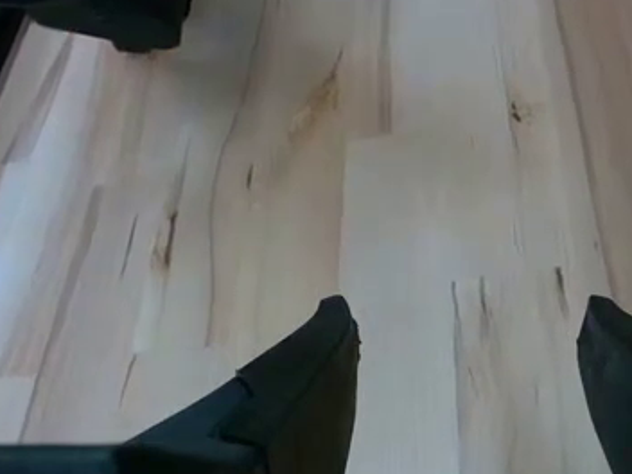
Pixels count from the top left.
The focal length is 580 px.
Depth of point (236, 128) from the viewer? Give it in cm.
Approx. 28.3 centimeters.
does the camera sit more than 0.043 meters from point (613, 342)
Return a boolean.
True
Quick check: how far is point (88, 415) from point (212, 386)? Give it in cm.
Approx. 5.4 centimeters.
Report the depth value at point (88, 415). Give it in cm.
Approx. 24.2 centimeters.
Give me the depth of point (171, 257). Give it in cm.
Approx. 26.2 centimeters.
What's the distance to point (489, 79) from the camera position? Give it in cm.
Approx. 23.8 centimeters.
